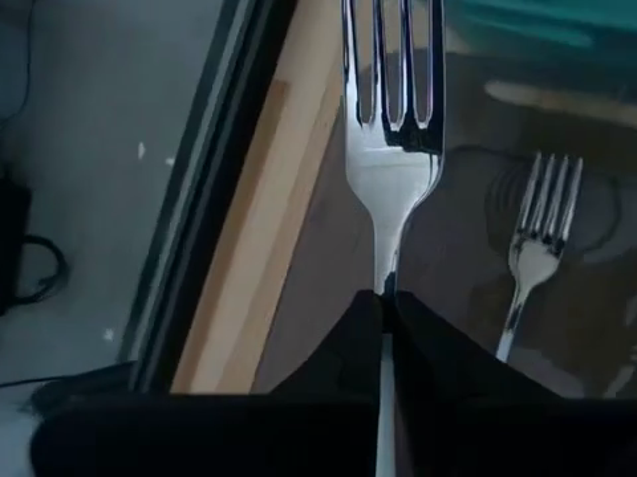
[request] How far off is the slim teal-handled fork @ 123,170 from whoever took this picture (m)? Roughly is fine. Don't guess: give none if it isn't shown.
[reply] none
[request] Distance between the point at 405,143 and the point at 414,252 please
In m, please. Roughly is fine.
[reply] 0.12 m
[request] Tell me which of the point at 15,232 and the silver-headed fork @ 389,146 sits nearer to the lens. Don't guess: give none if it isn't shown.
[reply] the silver-headed fork @ 389,146
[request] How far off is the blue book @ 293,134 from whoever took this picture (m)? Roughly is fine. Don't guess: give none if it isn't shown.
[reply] none
